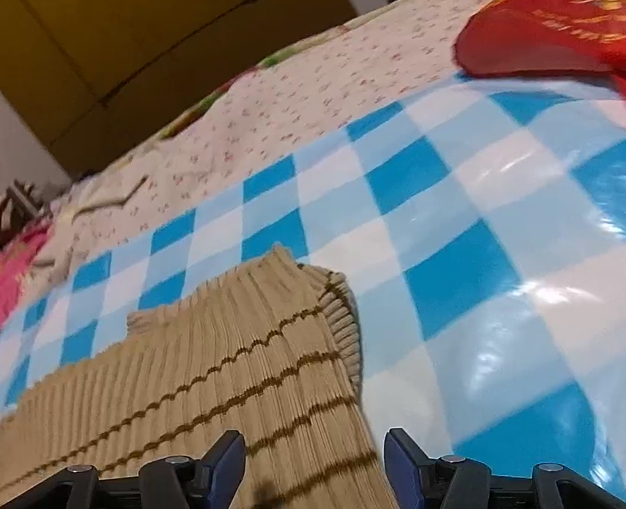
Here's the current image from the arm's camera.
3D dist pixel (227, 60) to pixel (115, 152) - 712mm
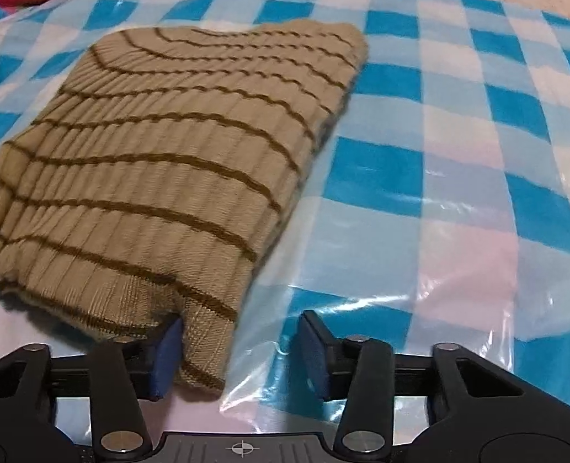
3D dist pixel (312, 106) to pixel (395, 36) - 197mm
